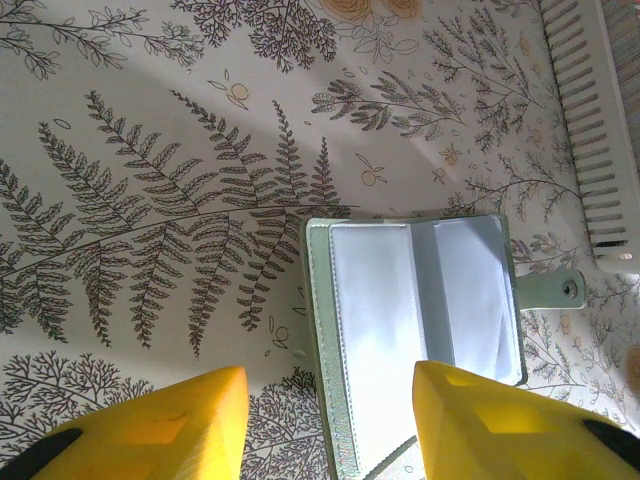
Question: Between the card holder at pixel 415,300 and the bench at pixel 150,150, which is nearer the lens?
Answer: bench

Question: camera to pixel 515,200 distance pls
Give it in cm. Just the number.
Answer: 25.7

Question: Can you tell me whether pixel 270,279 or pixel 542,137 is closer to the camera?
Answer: pixel 270,279

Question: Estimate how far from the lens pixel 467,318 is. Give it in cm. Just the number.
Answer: 20.1

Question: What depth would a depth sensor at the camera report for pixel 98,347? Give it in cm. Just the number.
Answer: 13.1

